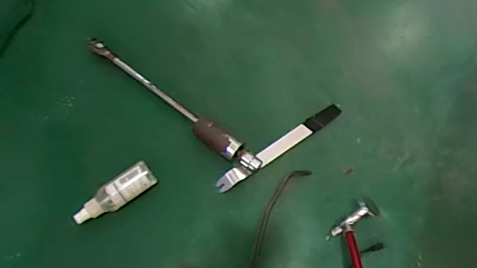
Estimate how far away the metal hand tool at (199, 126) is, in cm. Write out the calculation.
Opposite edges: (89, 47), (258, 169)
Actual size across the line of sight ≈ 35.8 cm
Size in pixels = √((258 − 89)² + (169 − 47)²) = 208 px
Focal length ≈ 440 px
Distance from the camera = focal length × actual size / size in pixels = 440 × 35.8 / 208 = 75.7 cm
